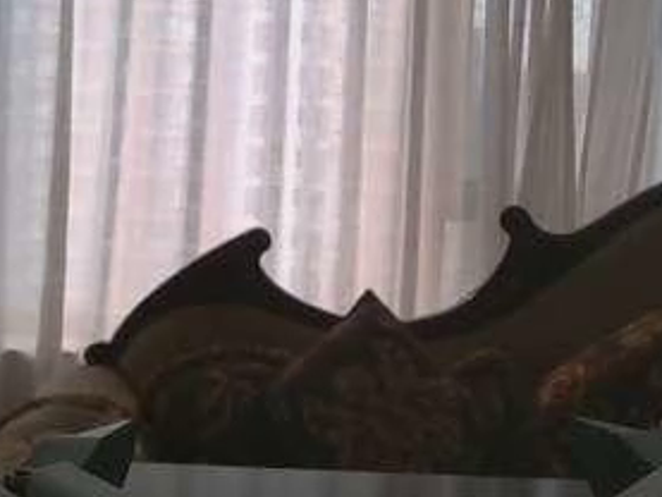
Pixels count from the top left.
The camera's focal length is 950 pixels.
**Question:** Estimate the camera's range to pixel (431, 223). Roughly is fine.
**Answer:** 264 centimetres

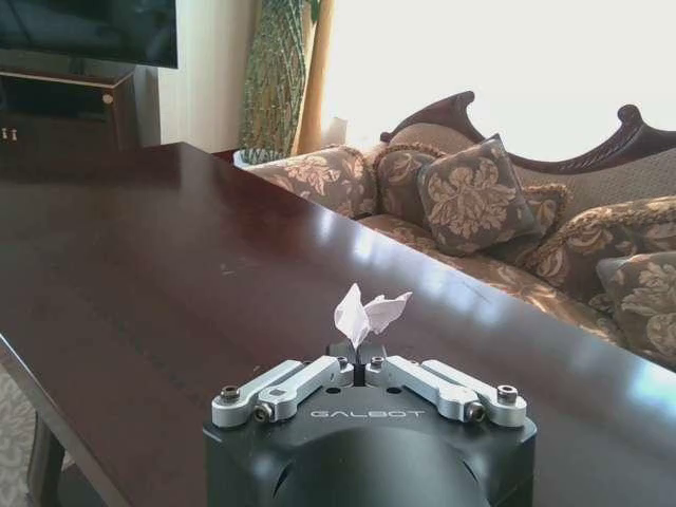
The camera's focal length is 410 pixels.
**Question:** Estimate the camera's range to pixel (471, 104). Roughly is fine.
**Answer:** 167 centimetres

